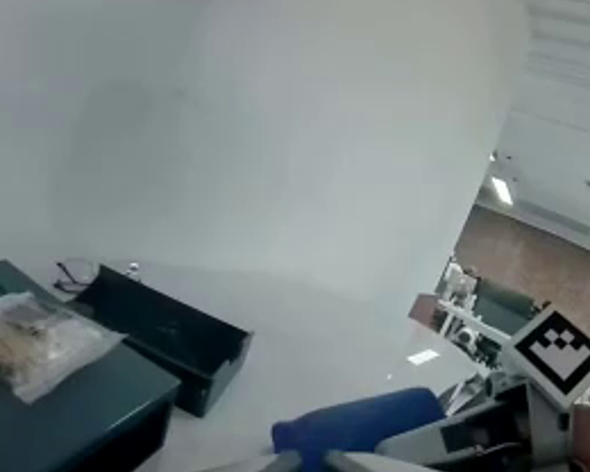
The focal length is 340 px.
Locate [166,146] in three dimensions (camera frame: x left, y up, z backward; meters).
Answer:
(0.222, 0.160, -0.581)

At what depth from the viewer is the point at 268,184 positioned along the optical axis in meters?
0.787

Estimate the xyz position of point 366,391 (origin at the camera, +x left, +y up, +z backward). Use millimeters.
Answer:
(-105, -226, -460)

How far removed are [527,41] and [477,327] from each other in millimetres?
2746

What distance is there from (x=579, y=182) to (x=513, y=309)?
1822 millimetres

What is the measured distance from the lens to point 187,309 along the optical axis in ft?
1.359

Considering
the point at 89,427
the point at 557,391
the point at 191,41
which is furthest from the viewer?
the point at 191,41

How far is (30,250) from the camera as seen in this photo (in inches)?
18.10

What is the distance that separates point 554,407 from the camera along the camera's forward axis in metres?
0.178

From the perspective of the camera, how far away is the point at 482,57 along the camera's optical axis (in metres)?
1.388

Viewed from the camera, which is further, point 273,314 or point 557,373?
point 273,314

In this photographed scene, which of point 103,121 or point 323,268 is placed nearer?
point 103,121

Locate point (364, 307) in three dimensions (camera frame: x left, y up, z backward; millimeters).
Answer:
(-198, -202, -947)

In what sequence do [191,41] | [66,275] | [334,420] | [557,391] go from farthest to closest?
[191,41] > [66,275] > [334,420] > [557,391]

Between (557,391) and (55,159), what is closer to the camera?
(557,391)

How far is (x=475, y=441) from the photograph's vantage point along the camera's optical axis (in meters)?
0.197

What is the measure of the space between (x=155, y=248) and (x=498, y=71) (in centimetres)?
186.4

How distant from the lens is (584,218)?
4235 millimetres

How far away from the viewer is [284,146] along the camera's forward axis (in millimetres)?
781

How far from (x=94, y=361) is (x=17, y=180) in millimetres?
375

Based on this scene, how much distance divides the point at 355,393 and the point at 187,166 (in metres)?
0.486

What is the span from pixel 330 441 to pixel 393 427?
0.172 ft

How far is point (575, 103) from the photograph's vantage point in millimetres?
2232
